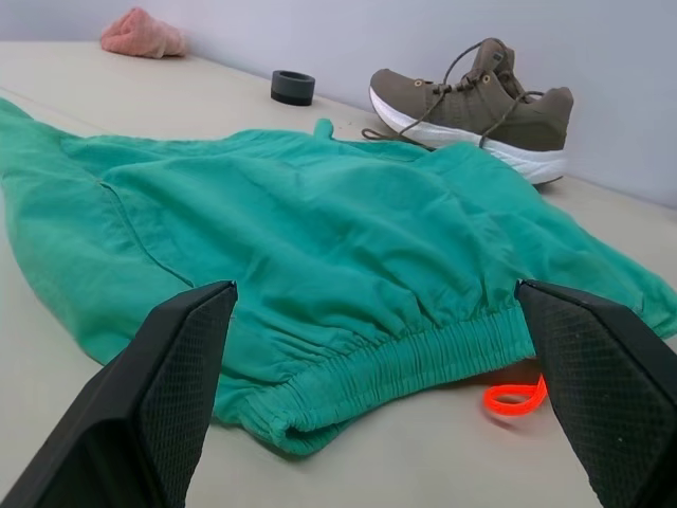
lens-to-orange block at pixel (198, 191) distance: No orange block in view.
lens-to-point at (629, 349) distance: 65 mm.
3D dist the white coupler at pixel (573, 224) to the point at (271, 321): No white coupler visible.
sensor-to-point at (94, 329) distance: 174 mm.
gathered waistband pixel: (391, 365)
